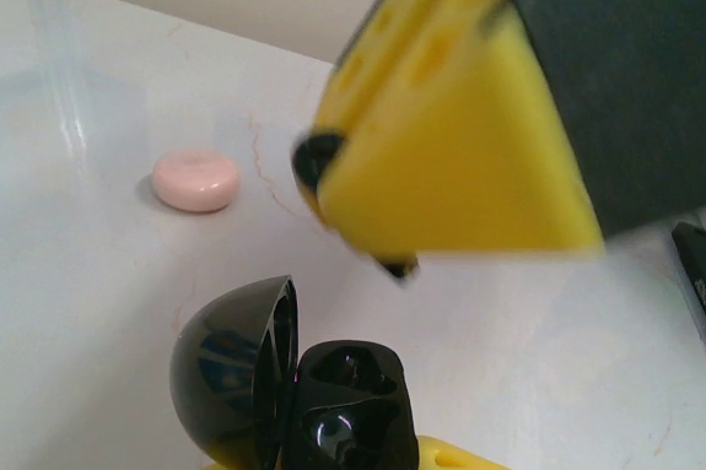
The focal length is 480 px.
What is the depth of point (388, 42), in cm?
9.3
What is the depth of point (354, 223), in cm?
7.8
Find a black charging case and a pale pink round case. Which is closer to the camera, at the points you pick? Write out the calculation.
Black charging case: at (348, 422), depth ≈ 7.7 cm
Pale pink round case: at (195, 179), depth ≈ 27.0 cm
Compare the depths: 7.7 < 27.0
Answer: black charging case
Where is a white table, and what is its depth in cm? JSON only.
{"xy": [59, 300], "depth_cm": 21.1}
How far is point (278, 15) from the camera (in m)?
0.571
